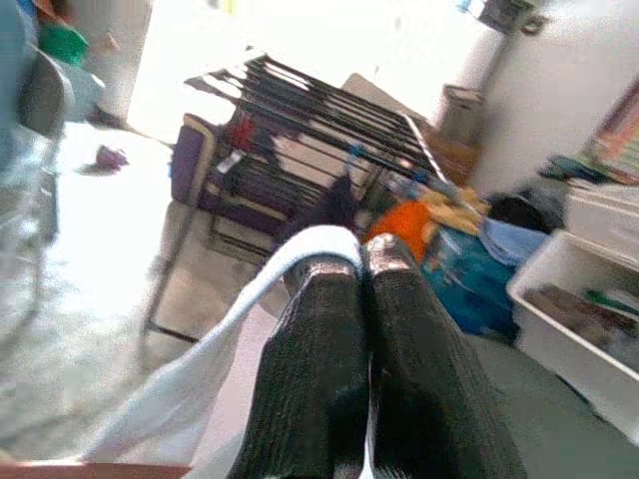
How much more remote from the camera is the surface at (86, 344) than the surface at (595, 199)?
9.4 inches.
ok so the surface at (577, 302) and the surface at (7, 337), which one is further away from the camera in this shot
The surface at (7, 337).
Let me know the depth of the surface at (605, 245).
33.1 inches.
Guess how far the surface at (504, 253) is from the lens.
37.8 inches.
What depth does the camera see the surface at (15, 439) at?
32.5 inches.
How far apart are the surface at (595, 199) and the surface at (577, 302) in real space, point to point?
8.8 inches.
